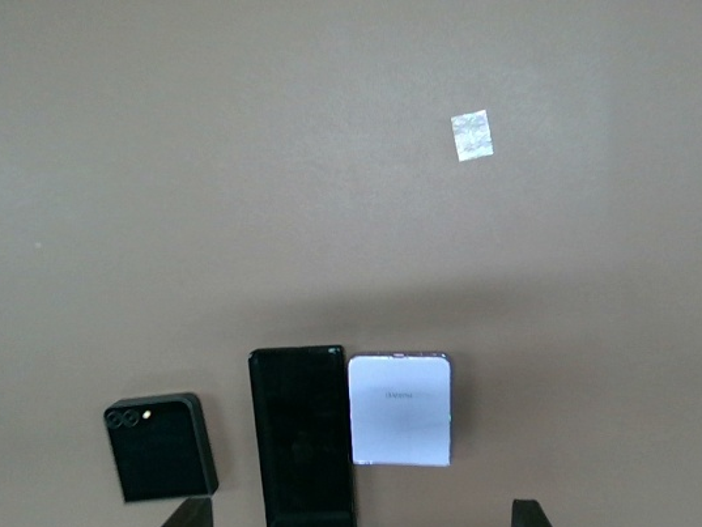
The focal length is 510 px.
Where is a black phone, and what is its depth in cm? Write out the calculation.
Position in the image: (300, 382)
Edge pixels: (259, 448), (351, 440)
Apparent span = √((351 − 259)² + (448 − 440)²) = 92 px
Real span ≈ 7.2 cm
Depth = focal length × real span ÷ apparent span = 510 × 7.2 ÷ 92 = 39.9 cm
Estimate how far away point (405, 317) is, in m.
0.375
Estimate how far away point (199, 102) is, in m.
0.349
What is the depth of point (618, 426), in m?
0.383
